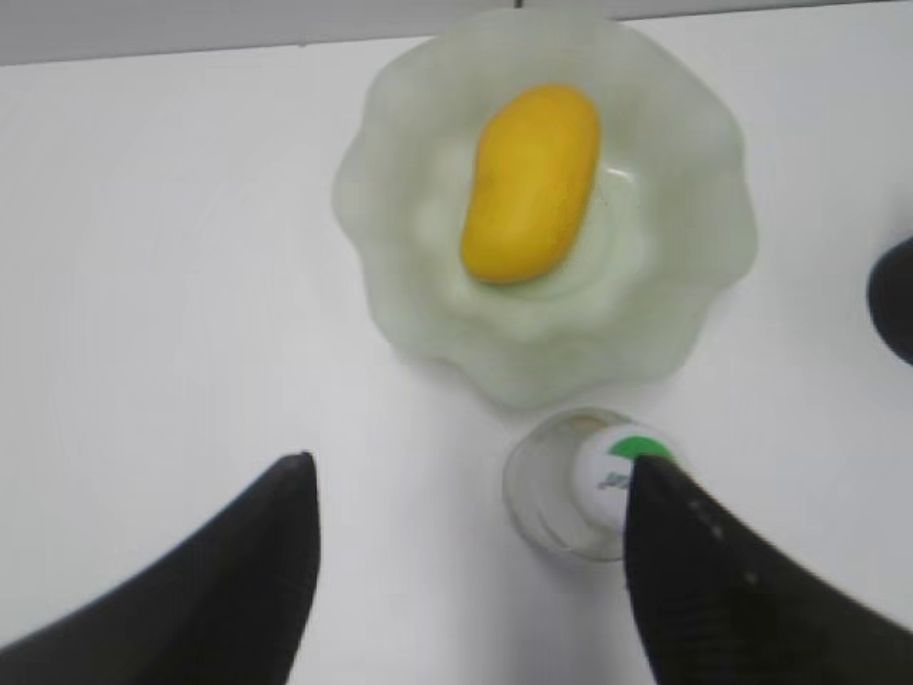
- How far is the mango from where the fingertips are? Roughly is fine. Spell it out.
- Ten inches
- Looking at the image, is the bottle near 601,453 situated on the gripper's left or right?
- Right
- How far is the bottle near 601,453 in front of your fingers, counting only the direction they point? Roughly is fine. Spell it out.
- Three inches
